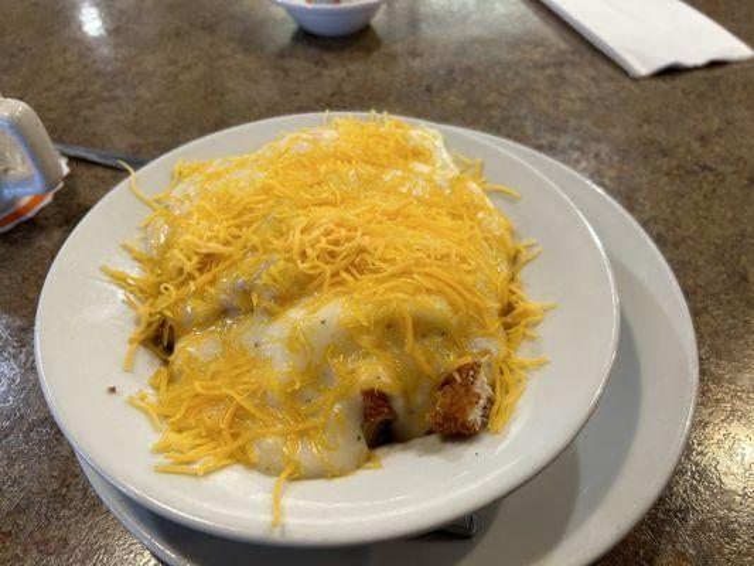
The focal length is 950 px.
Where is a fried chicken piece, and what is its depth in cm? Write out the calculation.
Location: (461, 402)
Edges: (446, 435), (480, 361)
Span in the image = √((480 − 446)² + (435 − 361)²) = 81 px
Real span ≈ 2.9 cm
Depth = focal length × real span ÷ span in the image = 950 × 2.9 ÷ 81 = 34.0 cm
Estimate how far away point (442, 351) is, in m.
0.35
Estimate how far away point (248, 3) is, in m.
0.75
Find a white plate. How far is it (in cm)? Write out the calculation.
Location: (354, 497)
Edges: (44, 382), (609, 365)
Span in the image = √((609 − 44)² + (382 − 365)²) = 565 px
Real span ≈ 20.0 cm
Depth = focal length × real span ÷ span in the image = 950 × 20.0 ÷ 565 = 33.6 cm
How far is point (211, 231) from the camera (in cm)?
37.5
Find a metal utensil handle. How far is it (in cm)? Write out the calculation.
Location: (101, 156)
Edges: (55, 146), (145, 164)
Span in the image = √((145 − 55)² + (164 − 146)²) = 92 px
Real span ≈ 5.3 cm
Depth = focal length × real span ÷ span in the image = 950 × 5.3 ÷ 92 = 54.7 cm
